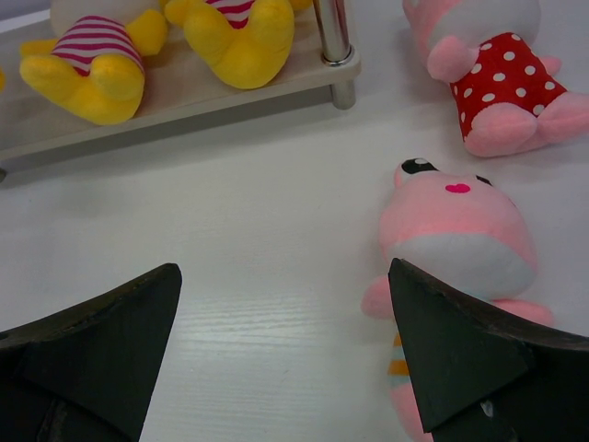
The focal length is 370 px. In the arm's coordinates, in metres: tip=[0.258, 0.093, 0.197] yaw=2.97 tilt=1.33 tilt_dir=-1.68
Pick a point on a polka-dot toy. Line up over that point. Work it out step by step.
Polka-dot toy: at (508, 74)
Going straight down, the gripper lands at: (343, 335)
Error right in the image ≈ 0.153 m
Error up in the image ≈ 0.179 m
Image right, in the arm's axes = (cos(yaw), sin(yaw)) = (cos(2.97), sin(2.97)) = (-0.985, 0.171)
Image up, in the arm's axes = (-sin(yaw), cos(yaw)) = (-0.171, -0.985)
Move = error right × image right + error up × image up = 0.153 × (-0.985, 0.171) + 0.179 × (-0.171, -0.985) = (-0.181, -0.150) m
Target = tip + move = (0.258, 0.093) + (-0.181, -0.150) = (0.077, -0.057) m
Length of the move = √((-0.181)² + (-0.150)²) = 0.235 m
Already lined up (within 0.02 m)? 0.235 ≥ 0.02, so no
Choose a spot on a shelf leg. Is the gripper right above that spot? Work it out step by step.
Shelf leg: at (338, 52)
Going straight down, the gripper lands at: (343, 335)
Error right in the image ≈ 0.024 m
Error up in the image ≈ 0.226 m
Image right, in the arm's axes = (cos(yaw), sin(yaw)) = (cos(2.97), sin(2.97)) = (-0.985, 0.171)
Image up, in the arm's axes = (-sin(yaw), cos(yaw)) = (-0.171, -0.985)
Move = error right × image right + error up × image up = 0.024 × (-0.985, 0.171) + 0.226 × (-0.171, -0.985) = (-0.062, -0.219) m
Target = tip + move = (0.258, 0.093) + (-0.062, -0.219) = (0.196, -0.126) m
Length of the move = √((-0.062)² + (-0.219)²) = 0.228 m
Lined up (within 0.02 m)? 0.228 ≥ 0.02, so no
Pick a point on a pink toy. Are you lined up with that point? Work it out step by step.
Pink toy: at (516, 110)
Going straight down, the gripper lands at: (343, 335)
Error right in the image ≈ 0.148 m
Error up in the image ≈ 0.139 m
Image right, in the arm's axes = (cos(yaw), sin(yaw)) = (cos(2.97), sin(2.97)) = (-0.985, 0.171)
Image up, in the arm's axes = (-sin(yaw), cos(yaw)) = (-0.171, -0.985)
Move = error right × image right + error up × image up = 0.148 × (-0.985, 0.171) + 0.139 × (-0.171, -0.985) = (-0.170, -0.112) m
Target = tip + move = (0.258, 0.093) + (-0.170, -0.112) = (0.088, -0.019) m
Length of the move = √((-0.170)² + (-0.112)²) = 0.204 m
Lined up (within 0.02 m)? 0.204 ≥ 0.02, so no
